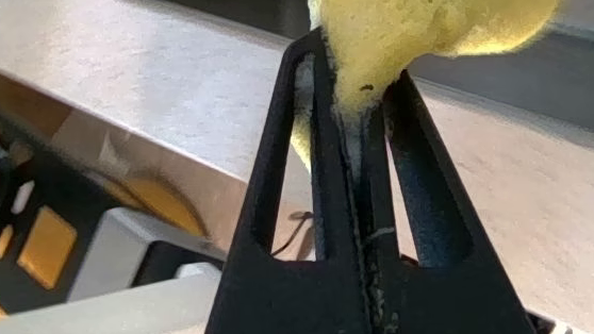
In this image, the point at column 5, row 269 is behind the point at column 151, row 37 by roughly 5.8 inches.
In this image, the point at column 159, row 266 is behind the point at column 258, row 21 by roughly 3.5 inches.
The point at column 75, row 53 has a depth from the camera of 20.9 inches.
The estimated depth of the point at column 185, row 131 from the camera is 19.2 inches.
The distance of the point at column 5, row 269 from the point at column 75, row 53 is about 8.9 inches.
